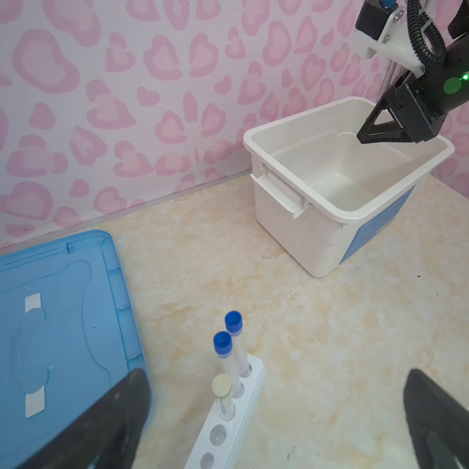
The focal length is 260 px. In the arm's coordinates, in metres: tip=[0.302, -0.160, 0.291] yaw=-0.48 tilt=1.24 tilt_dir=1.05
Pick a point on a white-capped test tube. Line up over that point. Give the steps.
White-capped test tube: pixel (222, 386)
Where the gripper would land: (247, 468)
Error right in the picture ≈ -0.026 m
Error up in the picture ≈ 0.034 m
Picture right, in the arm's axes = (cos(yaw), sin(yaw)) = (cos(-0.48), sin(-0.48)) = (0.887, -0.462)
Picture up, in the arm's axes = (-sin(yaw), cos(yaw)) = (0.462, 0.887)
Move = error right * picture right + error up * picture up = -0.026 * (0.887, -0.462) + 0.034 * (0.462, 0.887) = (-0.007, 0.042) m
Target = tip + move = (0.302, -0.160) + (-0.007, 0.042) = (0.295, -0.118) m
Distance to move = sqrt((-0.007)^2 + 0.042^2) = 0.043 m
Already lined up (within 0.02 m)? 0.043 >= 0.02, so no
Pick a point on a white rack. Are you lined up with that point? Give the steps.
White rack: pixel (236, 421)
Where the gripper would land: (247, 468)
Error right in the picture ≈ -0.016 m
Error up in the picture ≈ 0.032 m
Picture right, in the arm's axes = (cos(yaw), sin(yaw)) = (cos(-0.48), sin(-0.48)) = (0.887, -0.462)
Picture up, in the arm's axes = (-sin(yaw), cos(yaw)) = (0.462, 0.887)
Move = error right * picture right + error up * picture up = -0.016 * (0.887, -0.462) + 0.032 * (0.462, 0.887) = (0.001, 0.036) m
Target = tip + move = (0.302, -0.160) + (0.001, 0.036) = (0.303, -0.124) m
Distance to move = sqrt(0.001^2 + 0.036^2) = 0.036 m
Lined up (within 0.02 m)? 0.036 >= 0.02, so no
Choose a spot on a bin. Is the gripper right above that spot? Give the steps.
Bin: pixel (314, 203)
Where the gripper would land: (247, 468)
Error right in the picture ≈ 0.068 m
Error up in the picture ≈ 0.235 m
Picture right, in the arm's axes = (cos(yaw), sin(yaw)) = (cos(-0.48), sin(-0.48)) = (0.887, -0.462)
Picture up, in the arm's axes = (-sin(yaw), cos(yaw)) = (0.462, 0.887)
Move = error right * picture right + error up * picture up = 0.068 * (0.887, -0.462) + 0.235 * (0.462, 0.887) = (0.169, 0.177) m
Target = tip + move = (0.302, -0.160) + (0.169, 0.177) = (0.471, 0.017) m
Distance to move = sqrt(0.169^2 + 0.177^2) = 0.245 m
Lined up (within 0.02 m)? 0.245 >= 0.02, so no
